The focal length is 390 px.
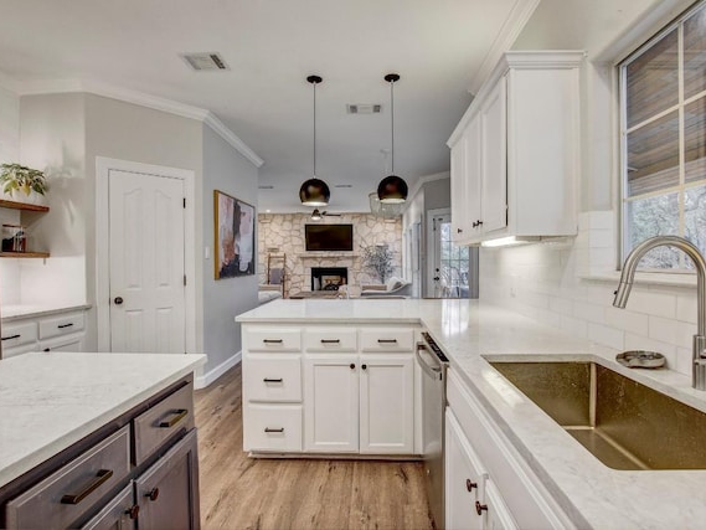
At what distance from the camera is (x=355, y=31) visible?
2.59 meters

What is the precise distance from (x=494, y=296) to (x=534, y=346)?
1389mm

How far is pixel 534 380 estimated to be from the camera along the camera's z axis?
140cm

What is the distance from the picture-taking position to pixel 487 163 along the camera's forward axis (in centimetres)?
202

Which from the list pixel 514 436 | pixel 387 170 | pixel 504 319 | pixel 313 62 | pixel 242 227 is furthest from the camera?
pixel 387 170

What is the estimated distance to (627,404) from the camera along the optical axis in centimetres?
119

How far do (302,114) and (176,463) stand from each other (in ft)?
11.6

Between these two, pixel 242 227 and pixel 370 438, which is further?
pixel 242 227

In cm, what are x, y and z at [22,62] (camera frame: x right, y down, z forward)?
(-248, -152, 301)

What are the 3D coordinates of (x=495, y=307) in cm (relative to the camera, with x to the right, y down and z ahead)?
(100, 30, 275)

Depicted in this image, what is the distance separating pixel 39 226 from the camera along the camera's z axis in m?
3.29

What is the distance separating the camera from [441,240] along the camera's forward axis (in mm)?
6829

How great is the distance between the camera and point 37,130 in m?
3.30

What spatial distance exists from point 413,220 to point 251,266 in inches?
161

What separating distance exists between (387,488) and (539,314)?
1245 millimetres

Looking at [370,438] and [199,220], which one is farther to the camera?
[199,220]

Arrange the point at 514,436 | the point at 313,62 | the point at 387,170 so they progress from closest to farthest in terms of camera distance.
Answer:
the point at 514,436
the point at 313,62
the point at 387,170

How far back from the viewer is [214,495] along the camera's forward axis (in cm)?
209

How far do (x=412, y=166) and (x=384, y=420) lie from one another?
4.71m

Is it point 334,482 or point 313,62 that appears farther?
point 313,62

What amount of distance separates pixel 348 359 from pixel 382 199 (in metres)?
1.47

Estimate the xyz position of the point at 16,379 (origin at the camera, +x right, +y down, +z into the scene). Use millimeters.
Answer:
(-961, 326, 1147)

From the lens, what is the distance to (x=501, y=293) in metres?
2.71
